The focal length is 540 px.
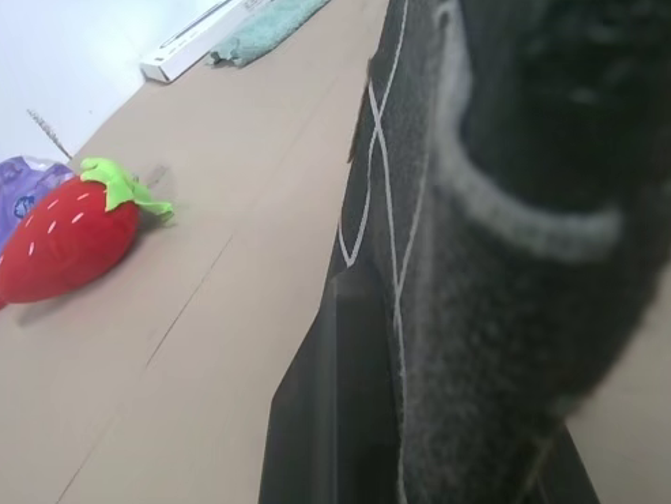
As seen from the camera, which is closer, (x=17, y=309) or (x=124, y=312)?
(x=124, y=312)

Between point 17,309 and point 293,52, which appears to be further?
point 293,52

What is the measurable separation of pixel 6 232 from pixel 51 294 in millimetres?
129

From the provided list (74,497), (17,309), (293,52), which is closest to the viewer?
(74,497)

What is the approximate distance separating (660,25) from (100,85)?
2.305ft

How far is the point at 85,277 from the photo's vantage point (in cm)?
34.0

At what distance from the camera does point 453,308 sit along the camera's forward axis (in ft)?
0.153

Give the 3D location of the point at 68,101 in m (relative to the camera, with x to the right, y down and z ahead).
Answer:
(-0.305, -0.172, 0.614)

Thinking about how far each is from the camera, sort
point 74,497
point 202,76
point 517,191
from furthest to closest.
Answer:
point 202,76, point 74,497, point 517,191

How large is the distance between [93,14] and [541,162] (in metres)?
0.726

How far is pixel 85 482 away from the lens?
0.728 feet

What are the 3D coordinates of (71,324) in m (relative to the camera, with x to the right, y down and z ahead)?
(-0.161, 0.045, 0.328)

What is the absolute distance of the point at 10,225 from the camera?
436 mm

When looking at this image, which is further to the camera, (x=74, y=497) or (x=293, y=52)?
(x=293, y=52)

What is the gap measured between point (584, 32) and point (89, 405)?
276 millimetres

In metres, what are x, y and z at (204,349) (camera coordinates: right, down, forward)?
(-0.059, 0.044, 0.244)

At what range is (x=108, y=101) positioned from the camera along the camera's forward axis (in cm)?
65.1

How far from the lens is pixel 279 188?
314mm

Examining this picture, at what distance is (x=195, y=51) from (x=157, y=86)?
0.214ft

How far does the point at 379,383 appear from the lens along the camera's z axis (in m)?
0.062

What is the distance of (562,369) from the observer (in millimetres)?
44

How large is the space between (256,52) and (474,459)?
51.1 centimetres

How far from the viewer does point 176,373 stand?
9.51 inches
